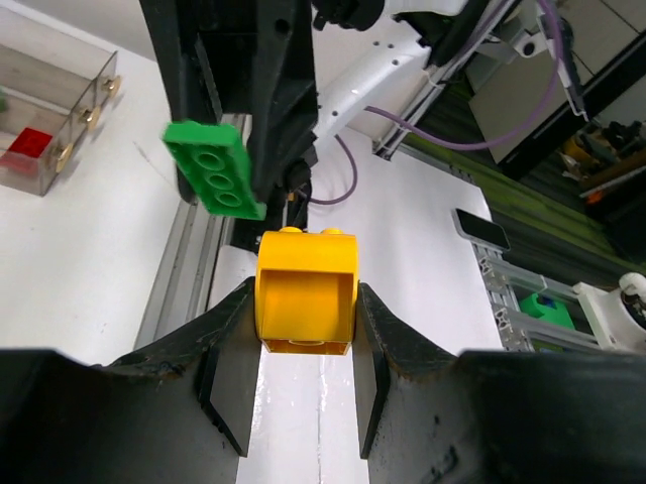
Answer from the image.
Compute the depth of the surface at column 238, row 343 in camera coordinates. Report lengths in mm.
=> Around 103 mm.
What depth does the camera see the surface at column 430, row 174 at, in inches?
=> 36.6 in, roughly.
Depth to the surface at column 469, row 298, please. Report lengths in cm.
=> Its depth is about 73.2 cm.
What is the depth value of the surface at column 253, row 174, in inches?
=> 7.7 in.
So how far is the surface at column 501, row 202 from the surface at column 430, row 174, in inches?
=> It's about 107.2 in.
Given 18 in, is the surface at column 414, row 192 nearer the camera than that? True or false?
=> False
